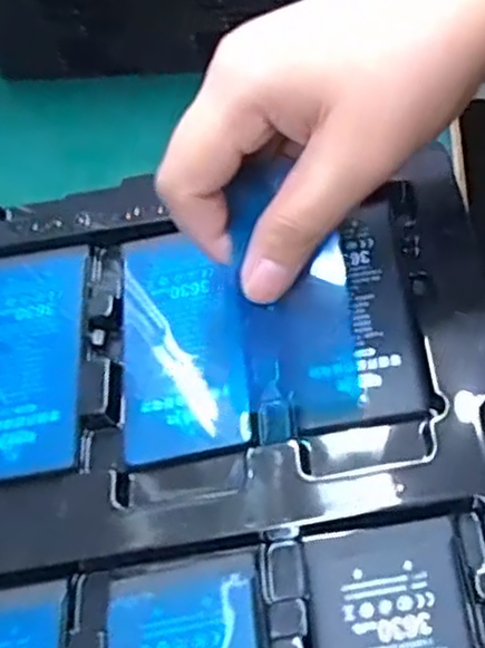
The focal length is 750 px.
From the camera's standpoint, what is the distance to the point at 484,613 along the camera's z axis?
0.217 m

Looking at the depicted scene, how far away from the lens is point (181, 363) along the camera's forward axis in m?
0.274

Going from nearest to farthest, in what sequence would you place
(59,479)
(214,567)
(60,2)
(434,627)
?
(434,627)
(214,567)
(59,479)
(60,2)

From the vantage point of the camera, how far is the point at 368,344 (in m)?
0.261

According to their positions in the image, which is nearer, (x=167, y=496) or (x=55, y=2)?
(x=167, y=496)

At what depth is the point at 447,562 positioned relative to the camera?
0.739ft

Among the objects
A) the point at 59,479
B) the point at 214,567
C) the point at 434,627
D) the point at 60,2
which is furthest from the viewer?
the point at 60,2

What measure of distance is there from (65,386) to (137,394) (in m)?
0.026

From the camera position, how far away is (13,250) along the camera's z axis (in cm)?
30.9

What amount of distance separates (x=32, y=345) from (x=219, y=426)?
3.12 inches

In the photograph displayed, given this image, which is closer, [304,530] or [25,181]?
[304,530]

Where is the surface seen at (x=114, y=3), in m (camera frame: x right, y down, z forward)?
(-0.064, -0.161, 0.372)

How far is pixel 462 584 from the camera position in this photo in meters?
0.222

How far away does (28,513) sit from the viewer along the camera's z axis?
0.260 meters

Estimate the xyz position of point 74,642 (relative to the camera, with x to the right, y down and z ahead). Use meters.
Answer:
(-0.047, 0.090, 0.241)

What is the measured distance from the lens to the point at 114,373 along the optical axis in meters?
0.278

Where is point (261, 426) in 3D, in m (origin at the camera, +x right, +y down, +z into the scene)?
(0.007, 0.033, 0.257)

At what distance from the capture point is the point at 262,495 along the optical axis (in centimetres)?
24.6

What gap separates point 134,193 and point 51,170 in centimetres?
9.9

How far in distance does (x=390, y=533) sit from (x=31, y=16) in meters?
0.309

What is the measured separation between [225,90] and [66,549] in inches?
5.77

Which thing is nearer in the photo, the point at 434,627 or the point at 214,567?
the point at 434,627

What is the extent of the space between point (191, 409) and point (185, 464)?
18 millimetres
